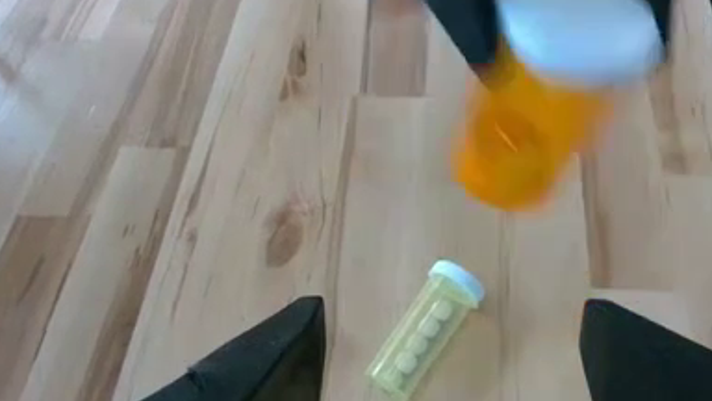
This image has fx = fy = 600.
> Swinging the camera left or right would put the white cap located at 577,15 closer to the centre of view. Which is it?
right
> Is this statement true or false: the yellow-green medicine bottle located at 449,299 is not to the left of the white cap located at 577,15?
false
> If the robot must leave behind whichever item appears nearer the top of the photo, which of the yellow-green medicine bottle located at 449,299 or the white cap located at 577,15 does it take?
the yellow-green medicine bottle
